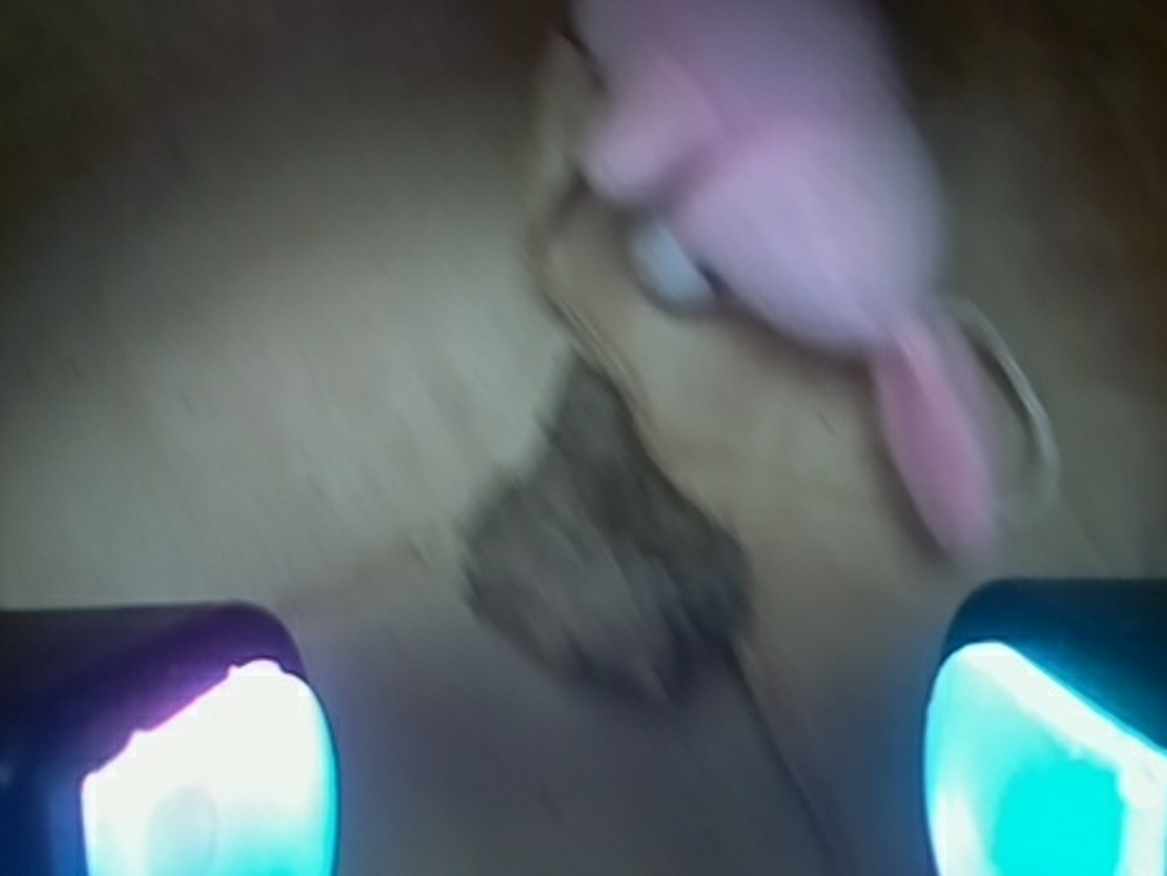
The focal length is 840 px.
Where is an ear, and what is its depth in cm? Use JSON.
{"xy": [927, 378], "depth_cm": 10.5}
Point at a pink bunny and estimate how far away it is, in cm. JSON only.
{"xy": [758, 135], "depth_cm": 9.9}
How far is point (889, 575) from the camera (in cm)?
12.5
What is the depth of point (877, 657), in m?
0.123
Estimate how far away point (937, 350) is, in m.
0.105
